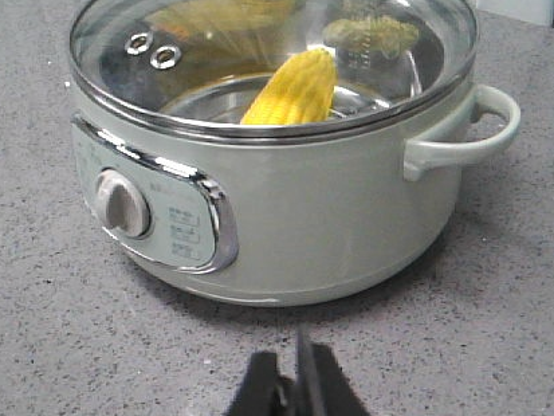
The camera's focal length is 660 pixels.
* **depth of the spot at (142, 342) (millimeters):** 391
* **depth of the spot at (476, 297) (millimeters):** 412
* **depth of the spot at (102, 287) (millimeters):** 426
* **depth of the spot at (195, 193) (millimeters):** 328
